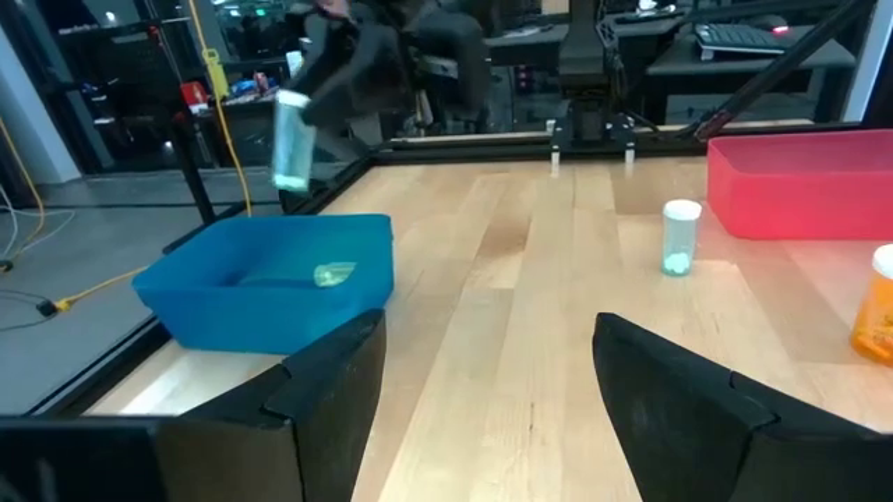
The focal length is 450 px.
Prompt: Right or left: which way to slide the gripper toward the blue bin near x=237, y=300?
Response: Left.

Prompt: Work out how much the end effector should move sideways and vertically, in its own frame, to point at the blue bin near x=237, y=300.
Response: Left: 16.5 centimeters / down: 8.7 centimeters.

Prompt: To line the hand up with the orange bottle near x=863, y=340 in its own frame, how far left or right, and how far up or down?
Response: Right: 25.7 centimeters / down: 9.6 centimeters.

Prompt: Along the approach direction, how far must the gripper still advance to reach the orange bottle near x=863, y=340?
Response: About 15.9 centimeters.

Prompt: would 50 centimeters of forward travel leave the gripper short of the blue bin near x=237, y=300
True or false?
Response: False.

